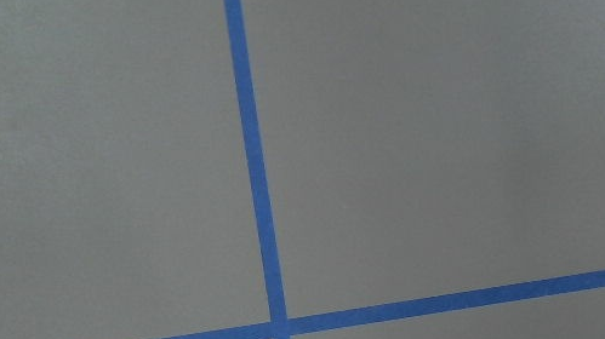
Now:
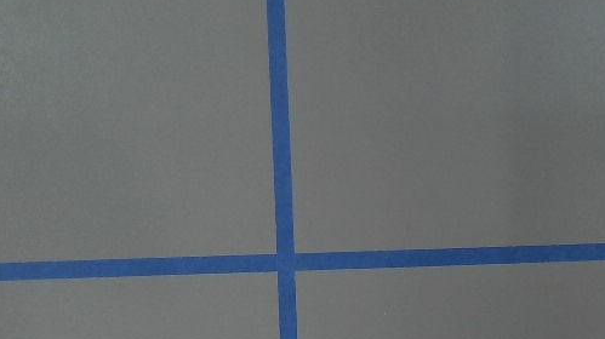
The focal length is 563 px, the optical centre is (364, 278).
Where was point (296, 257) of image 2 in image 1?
[289, 322]
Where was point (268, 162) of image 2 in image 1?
[253, 236]
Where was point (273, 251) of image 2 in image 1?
[267, 319]
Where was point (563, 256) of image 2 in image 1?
[547, 290]
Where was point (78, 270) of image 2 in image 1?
out of view
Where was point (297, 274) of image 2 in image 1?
[292, 338]
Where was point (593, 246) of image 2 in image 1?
[575, 277]
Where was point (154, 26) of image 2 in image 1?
[134, 123]
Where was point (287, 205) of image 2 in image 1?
[276, 274]
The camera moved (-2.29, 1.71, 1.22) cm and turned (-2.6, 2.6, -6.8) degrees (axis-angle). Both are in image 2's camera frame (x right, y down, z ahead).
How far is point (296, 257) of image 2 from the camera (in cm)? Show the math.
Same point in image 1: (289, 322)
Lens distortion: small
Corrected for the turn = (289, 322) rotated by (2.6, -2.6, 6.8) degrees = (260, 286)
Disparity in x = 260 - 296 = -36 px
Pixels from centre = 260 - 364 = -104 px
Depth = (focal length * move right - pixels from centre * move ahead) / disparity = (563 * (-2.29) - (-104) * 1.22) / (-36) = (-1289.27 - (-126.88)) / (-36) = -1162.39 / (-36) = 32.3 cm
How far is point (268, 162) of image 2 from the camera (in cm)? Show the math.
Same point in image 1: (253, 236)
Lens distortion: small
Corrected for the turn = (253, 236) rotated by (2.6, -2.6, 6.8) degrees = (233, 195)
Disparity in x = 233 - 268 = -35 px
Pixels from centre = 233 - 364 = -131 px
Depth = (focal length * move right - pixels from centre * move ahead) / disparity = (563 * (-2.29) - (-131) * 1.22) / (-35) = (-1289.27 - (-159.82)) / (-35) = -1129.45 / (-35) = 32.3 cm
